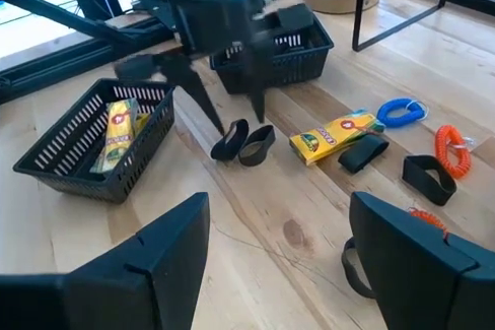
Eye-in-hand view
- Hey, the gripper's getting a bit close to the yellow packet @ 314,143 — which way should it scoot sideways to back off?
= left
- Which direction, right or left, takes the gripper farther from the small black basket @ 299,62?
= left
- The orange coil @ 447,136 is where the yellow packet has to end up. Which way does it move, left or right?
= right
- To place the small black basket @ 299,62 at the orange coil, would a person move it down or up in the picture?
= down
